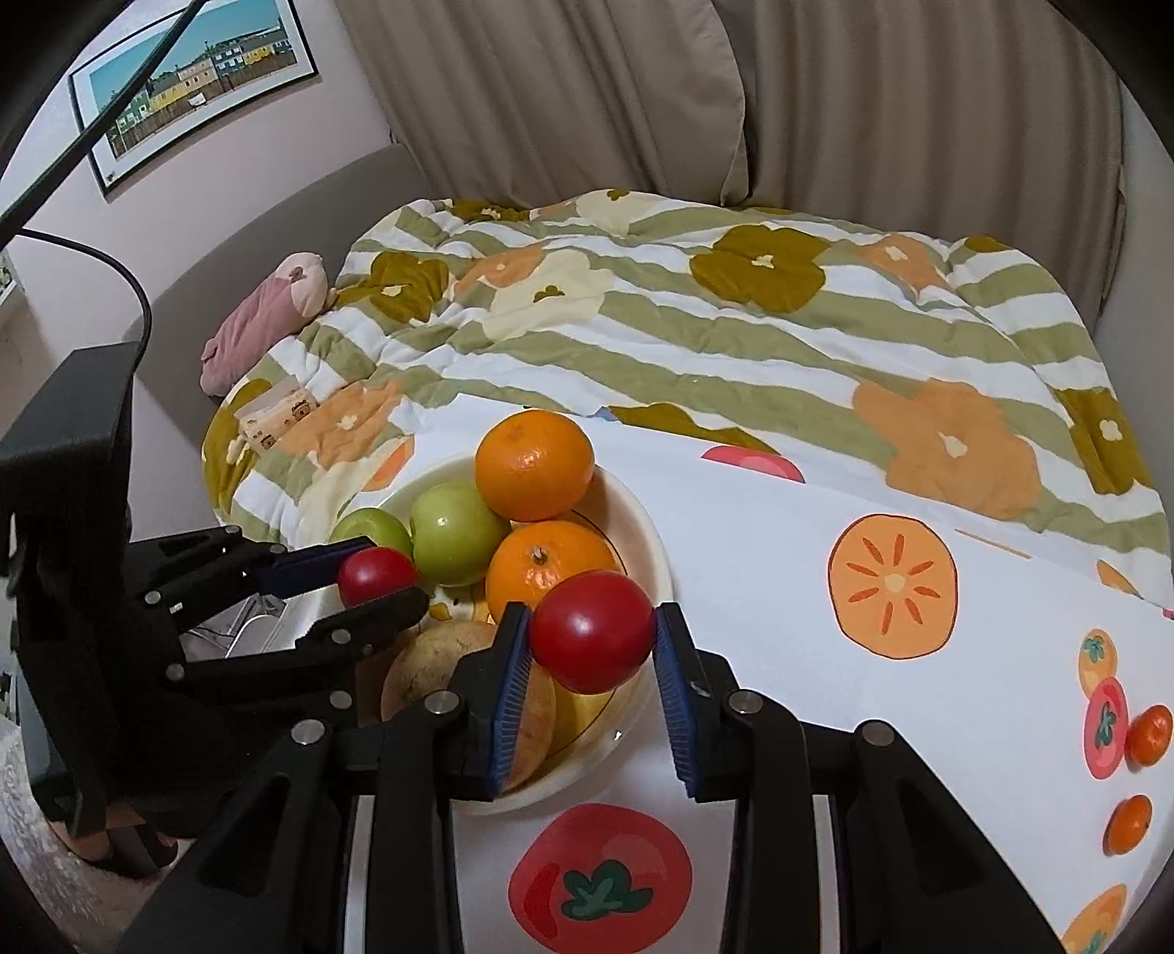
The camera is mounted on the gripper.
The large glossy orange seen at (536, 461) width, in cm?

roughly 5.5 centimetres

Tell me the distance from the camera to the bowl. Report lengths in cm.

roughly 17.4 centimetres

